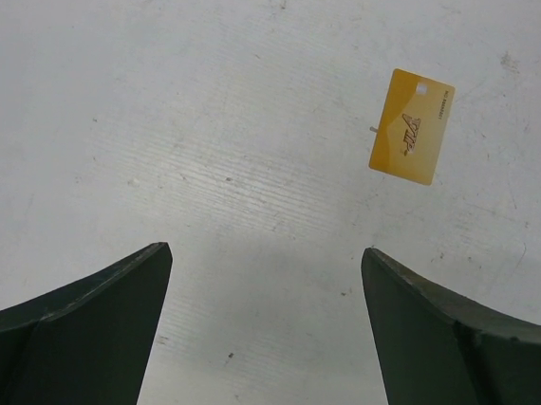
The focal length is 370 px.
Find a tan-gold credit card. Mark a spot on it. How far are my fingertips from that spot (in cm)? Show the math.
Where the fingertips would meet: pixel (264, 254), depth ≈ 14.9 cm
Tan-gold credit card: pixel (419, 101), depth ≈ 30.2 cm
Ahead = object depth - fingertip depth = 30.2 - 14.9 = 15.3 cm
Right of the fingertips ≈ 12.0 cm
Down from the fingertips ≈ -10.7 cm
Straight-line distance = sqrt(ahead^2 + right^2 + down^2) = sqrt(15.3^2 + 12.0^2 + (-10.7)^2) = 22.2 cm
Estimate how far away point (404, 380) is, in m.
0.101
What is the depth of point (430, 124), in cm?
30.2
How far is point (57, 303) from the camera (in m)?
0.086
